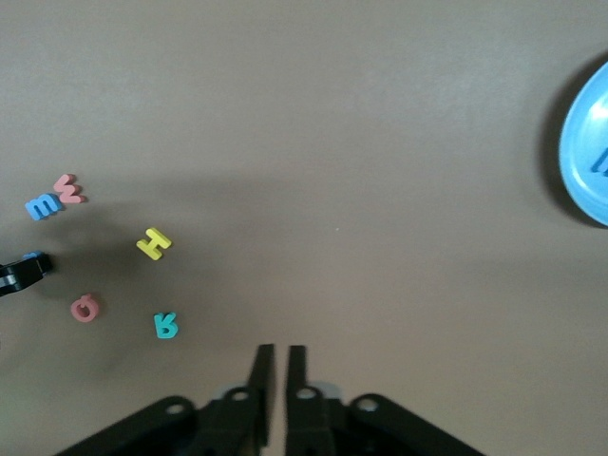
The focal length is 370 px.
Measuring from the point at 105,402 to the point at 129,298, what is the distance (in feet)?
0.561

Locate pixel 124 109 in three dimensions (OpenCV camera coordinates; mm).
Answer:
(-204, -135, 412)

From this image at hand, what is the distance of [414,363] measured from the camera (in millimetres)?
473

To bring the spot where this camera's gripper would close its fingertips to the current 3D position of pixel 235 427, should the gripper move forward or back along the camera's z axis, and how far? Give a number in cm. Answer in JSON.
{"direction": "back", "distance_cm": 6.6}

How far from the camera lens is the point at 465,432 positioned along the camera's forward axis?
49.6cm

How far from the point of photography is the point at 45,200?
1.427 ft

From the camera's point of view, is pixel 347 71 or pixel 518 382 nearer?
pixel 347 71

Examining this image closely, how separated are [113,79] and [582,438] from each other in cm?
73.8

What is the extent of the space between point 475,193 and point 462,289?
117mm

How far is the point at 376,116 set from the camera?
1.309ft

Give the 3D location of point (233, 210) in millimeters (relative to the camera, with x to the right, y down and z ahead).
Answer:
(-86, -23, 434)

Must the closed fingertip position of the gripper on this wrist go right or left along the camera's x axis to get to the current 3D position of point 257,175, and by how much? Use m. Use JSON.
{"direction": "left", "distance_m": 0.044}

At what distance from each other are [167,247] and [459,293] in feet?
1.182

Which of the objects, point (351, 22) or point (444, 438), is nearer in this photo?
point (444, 438)

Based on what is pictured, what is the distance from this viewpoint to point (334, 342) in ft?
1.546

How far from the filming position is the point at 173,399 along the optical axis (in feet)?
0.363

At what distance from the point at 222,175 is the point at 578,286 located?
441 millimetres

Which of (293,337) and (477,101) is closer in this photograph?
(477,101)

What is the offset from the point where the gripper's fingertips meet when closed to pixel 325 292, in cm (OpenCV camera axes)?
(3.5, 1.7, 29.0)

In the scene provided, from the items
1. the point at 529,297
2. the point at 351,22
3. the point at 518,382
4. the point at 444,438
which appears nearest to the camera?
the point at 444,438

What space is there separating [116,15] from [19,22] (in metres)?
0.108

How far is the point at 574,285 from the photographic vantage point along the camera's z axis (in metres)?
0.435

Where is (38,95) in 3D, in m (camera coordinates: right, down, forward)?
(-0.304, -0.152, 0.414)

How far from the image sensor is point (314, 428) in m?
0.095

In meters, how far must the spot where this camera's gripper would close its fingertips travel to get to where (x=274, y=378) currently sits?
0.008

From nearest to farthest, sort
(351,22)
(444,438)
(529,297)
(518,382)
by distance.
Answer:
1. (444,438)
2. (351,22)
3. (529,297)
4. (518,382)

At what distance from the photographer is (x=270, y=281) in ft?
1.492
